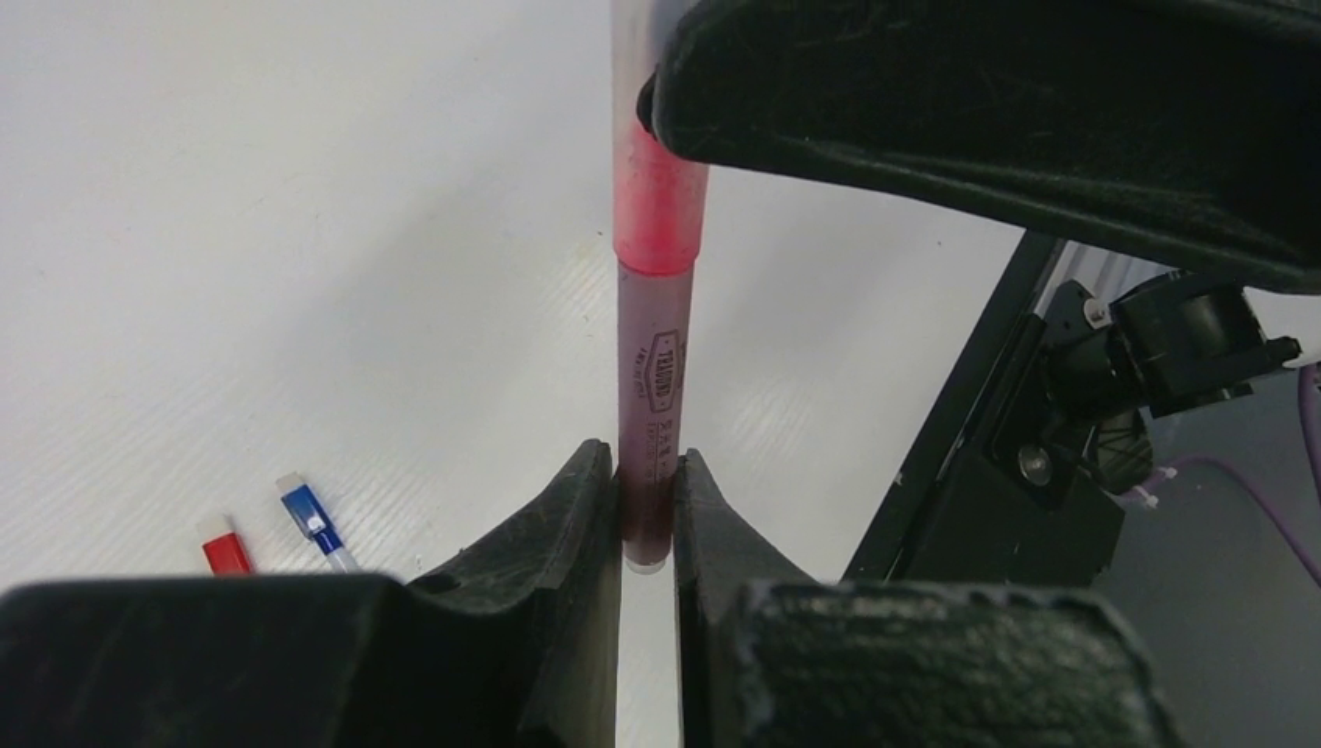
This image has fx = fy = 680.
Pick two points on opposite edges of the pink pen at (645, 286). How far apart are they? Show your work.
True span ≈ 1.1 cm
Endpoints: (619, 286), (692, 286)
Apparent span = 692 − 619 = 73 px
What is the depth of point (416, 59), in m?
0.408
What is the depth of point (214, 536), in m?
0.293
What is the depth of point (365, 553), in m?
0.317
